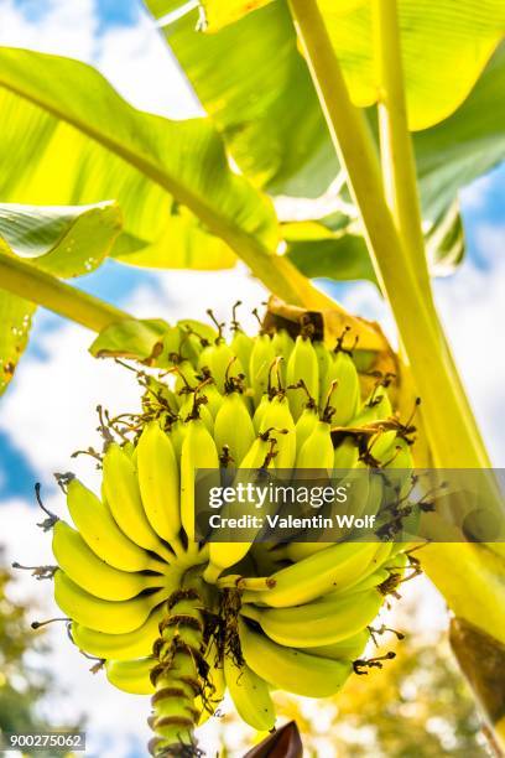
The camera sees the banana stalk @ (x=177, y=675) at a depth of 95.0 cm.
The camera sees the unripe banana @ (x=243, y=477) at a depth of 104.0 cm.
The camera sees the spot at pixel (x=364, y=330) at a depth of 134.1 cm.
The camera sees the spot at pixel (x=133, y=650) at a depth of 107.6 cm.
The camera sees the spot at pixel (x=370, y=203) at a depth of 130.7 cm.
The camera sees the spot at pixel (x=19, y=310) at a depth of 140.1 cm.
